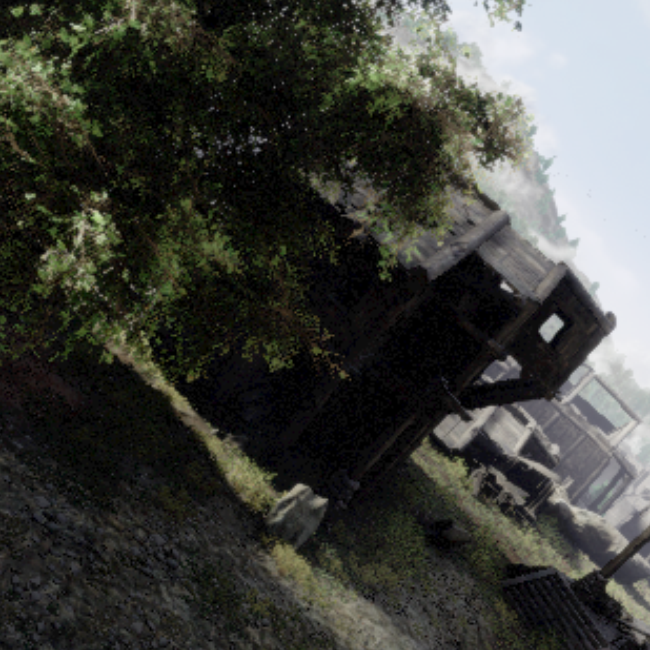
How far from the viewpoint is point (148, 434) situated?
14965 millimetres

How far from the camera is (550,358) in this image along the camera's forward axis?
20809mm

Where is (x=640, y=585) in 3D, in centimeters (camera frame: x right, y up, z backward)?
(2099, -1738, -4264)

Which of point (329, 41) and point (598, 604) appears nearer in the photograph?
point (329, 41)

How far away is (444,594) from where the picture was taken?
20129 millimetres

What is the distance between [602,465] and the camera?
47511 millimetres

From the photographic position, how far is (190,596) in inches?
441

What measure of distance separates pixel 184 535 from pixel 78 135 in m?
8.89

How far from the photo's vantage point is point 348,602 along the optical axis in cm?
1525

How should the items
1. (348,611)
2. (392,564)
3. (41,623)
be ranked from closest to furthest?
(41,623), (348,611), (392,564)

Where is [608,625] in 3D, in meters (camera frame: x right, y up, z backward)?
(10.73, -11.37, -24.16)

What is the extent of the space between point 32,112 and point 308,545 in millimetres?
12489

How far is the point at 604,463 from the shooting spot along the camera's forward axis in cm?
4748

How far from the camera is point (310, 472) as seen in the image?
67.1 ft

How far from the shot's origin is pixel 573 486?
158 ft

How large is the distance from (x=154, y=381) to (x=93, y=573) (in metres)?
8.36

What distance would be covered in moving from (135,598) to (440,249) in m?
11.8

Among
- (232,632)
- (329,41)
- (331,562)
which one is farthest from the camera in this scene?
(331,562)

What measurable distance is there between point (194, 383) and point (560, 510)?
3039 cm

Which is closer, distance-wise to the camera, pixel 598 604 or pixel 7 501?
pixel 7 501

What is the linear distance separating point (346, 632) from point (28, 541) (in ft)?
23.3

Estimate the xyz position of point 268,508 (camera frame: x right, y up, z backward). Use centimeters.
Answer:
(-134, -451, -1623)

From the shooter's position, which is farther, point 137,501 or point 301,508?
point 301,508
